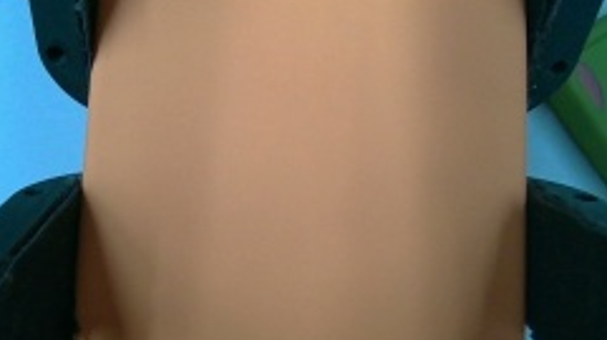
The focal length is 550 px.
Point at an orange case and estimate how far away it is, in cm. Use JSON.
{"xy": [300, 270], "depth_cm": 7.9}
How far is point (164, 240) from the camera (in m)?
0.079
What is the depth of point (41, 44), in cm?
8.3
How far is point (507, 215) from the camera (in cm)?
8.2
